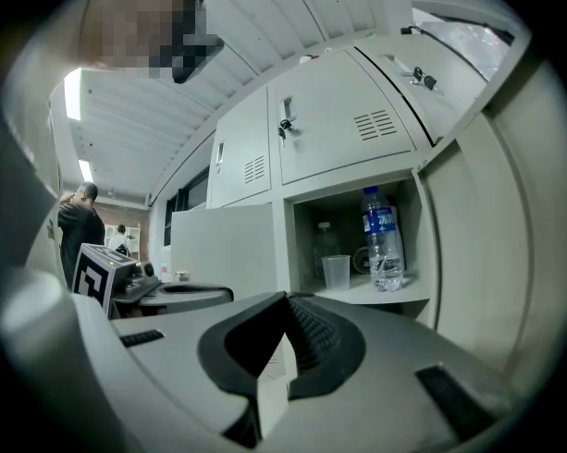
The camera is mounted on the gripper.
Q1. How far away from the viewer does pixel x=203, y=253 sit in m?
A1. 0.291 meters.

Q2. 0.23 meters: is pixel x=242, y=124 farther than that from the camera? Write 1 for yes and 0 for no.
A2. 1

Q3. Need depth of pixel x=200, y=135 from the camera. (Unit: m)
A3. 1.591 meters.

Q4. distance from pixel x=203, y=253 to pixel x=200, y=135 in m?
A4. 2.117 meters.

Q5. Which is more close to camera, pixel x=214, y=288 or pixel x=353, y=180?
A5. Pixel x=214, y=288.

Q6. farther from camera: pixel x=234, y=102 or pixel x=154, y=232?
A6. Pixel x=154, y=232.

